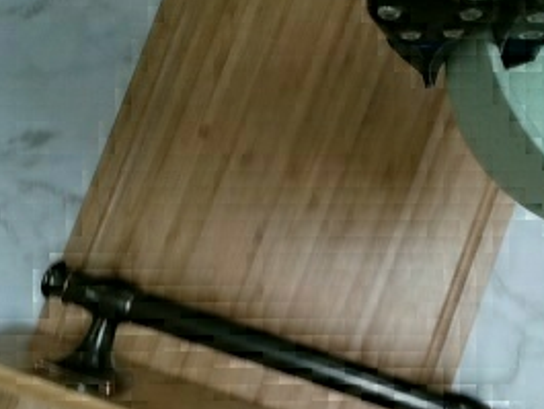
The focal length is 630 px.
what is distance of the spot at pixel (21, 276) to the camera
A: 49.8 cm B: 30.2 cm
A

depth from camera for the spot at pixel (313, 194)
A: 177.6 cm B: 90.9 cm C: 23.8 cm D: 46.6 cm
D

Tell me by how much the spot at pixel (35, 99) is farther from the camera than the spot at pixel (360, 393).
A: 5.4 cm B: 11.4 cm
B

At what distance from the camera does the spot at pixel (19, 348) appear?
A: 22.7 cm B: 12.3 cm C: 42.0 cm
C

Compute the depth of the spot at pixel (380, 354) in camera coordinates.
A: 46.0 cm B: 24.3 cm
A

